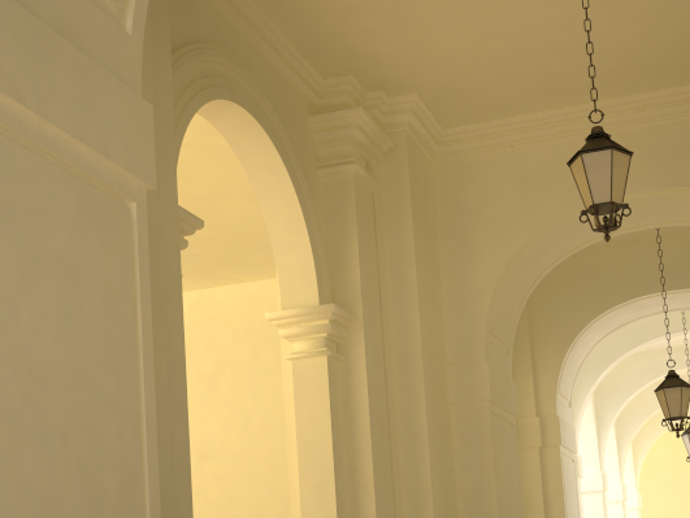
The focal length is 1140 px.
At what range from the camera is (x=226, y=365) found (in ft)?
60.2

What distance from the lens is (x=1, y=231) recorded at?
4.56 m

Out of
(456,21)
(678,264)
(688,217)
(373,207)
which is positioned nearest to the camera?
(456,21)

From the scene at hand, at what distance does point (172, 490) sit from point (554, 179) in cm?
686

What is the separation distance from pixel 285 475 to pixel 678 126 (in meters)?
8.45

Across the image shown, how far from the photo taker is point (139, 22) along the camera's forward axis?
589cm

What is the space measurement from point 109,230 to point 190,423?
13383 millimetres

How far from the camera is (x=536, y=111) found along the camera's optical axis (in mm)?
12509

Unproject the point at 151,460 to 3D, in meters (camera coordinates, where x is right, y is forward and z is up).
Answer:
(-0.89, 5.27, -0.92)

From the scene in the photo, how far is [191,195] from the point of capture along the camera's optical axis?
14791 mm

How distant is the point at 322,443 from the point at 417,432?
128 centimetres

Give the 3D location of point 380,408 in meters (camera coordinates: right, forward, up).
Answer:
(0.33, 11.00, -1.44)

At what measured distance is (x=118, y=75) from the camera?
5663 millimetres

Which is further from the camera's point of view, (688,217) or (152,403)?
(688,217)

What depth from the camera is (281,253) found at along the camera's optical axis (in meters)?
10.8

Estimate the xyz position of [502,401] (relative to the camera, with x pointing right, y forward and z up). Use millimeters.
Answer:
(1752, 12609, -1578)

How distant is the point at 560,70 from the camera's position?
11.6 m

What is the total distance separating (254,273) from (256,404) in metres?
2.04

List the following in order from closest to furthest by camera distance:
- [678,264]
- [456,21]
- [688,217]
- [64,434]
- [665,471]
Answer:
[64,434]
[456,21]
[688,217]
[678,264]
[665,471]

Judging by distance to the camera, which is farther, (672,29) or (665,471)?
(665,471)

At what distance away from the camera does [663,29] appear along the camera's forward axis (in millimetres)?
10881

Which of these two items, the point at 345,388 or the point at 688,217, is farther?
the point at 688,217

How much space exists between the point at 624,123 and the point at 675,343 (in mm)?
13151
